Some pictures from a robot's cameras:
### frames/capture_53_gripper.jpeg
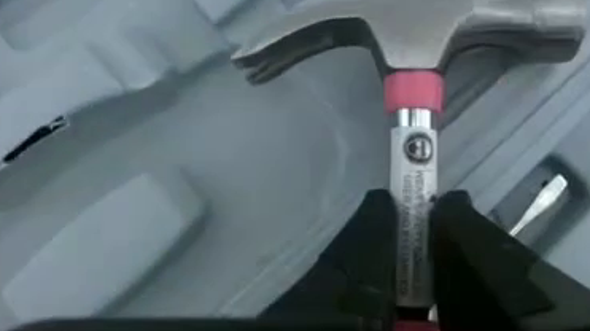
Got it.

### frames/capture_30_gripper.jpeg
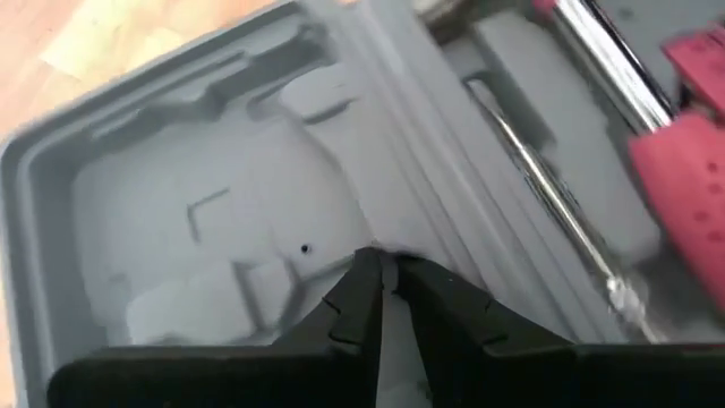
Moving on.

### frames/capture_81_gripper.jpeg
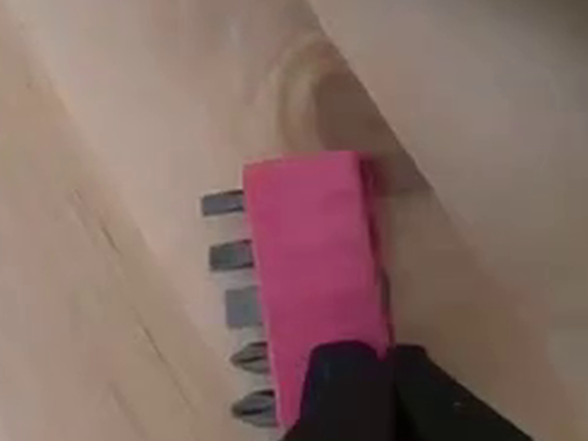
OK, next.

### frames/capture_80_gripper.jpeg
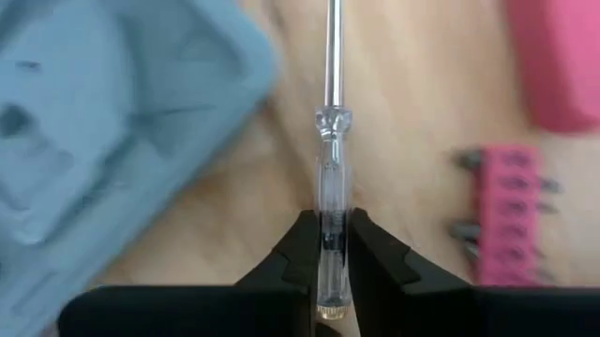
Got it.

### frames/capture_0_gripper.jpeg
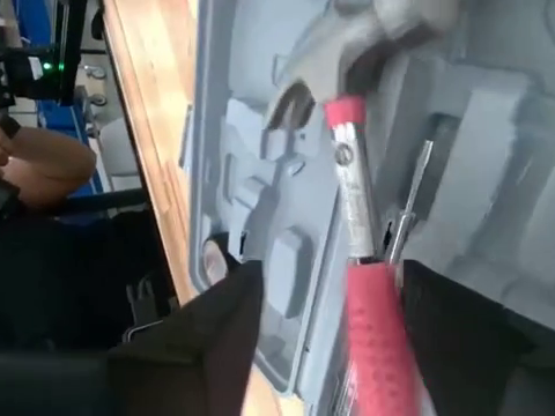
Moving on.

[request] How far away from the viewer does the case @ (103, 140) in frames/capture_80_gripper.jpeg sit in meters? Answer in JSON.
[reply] {"estimate_m": 0.09}
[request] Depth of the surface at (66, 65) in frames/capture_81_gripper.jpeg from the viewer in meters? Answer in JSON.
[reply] {"estimate_m": 0.11}
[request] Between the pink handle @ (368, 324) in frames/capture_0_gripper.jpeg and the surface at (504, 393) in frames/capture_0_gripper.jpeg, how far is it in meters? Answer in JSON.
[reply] {"estimate_m": 0.04}
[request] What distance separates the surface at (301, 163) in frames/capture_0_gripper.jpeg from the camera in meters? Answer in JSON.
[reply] {"estimate_m": 0.18}
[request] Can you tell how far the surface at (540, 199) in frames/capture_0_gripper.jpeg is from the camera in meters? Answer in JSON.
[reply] {"estimate_m": 0.09}
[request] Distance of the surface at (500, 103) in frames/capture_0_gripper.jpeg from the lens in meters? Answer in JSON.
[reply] {"estimate_m": 0.10}
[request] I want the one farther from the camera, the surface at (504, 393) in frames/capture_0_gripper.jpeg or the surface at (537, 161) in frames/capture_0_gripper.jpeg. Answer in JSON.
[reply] {"estimate": "surface at (537, 161) in frames/capture_0_gripper.jpeg"}
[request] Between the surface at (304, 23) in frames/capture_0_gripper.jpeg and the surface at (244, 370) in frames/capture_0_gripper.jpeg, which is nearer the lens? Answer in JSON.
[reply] {"estimate": "surface at (244, 370) in frames/capture_0_gripper.jpeg"}
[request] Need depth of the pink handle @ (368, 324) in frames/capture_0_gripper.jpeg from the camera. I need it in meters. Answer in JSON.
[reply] {"estimate_m": 0.10}
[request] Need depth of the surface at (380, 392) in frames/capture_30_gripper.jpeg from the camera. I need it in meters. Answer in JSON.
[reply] {"estimate_m": 0.10}
